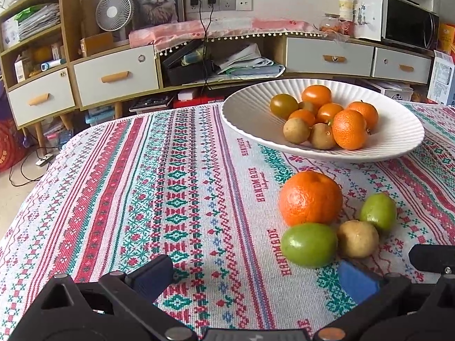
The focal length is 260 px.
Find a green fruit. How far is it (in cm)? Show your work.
Pixel: (308, 245)
Endpoints: (280, 245), (336, 245)
Size in the image = 336 - 280 = 56 px
Real size ~ 3.3 cm
Depth = focal length * real size / size in the image = 260 * 3.3 / 56 = 15.3 cm
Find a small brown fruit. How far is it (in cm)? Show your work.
Pixel: (295, 129)
Endpoints: (286, 121), (305, 140)
Size in the image = sqrt((305 - 286)**2 + (140 - 121)**2) = 27 px
Real size ~ 2.5 cm
Depth = focal length * real size / size in the image = 260 * 2.5 / 27 = 24.1 cm
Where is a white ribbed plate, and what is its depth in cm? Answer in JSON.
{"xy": [399, 132], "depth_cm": 23.0}
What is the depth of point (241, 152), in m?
0.258
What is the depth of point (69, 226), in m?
0.180
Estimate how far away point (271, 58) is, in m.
1.109
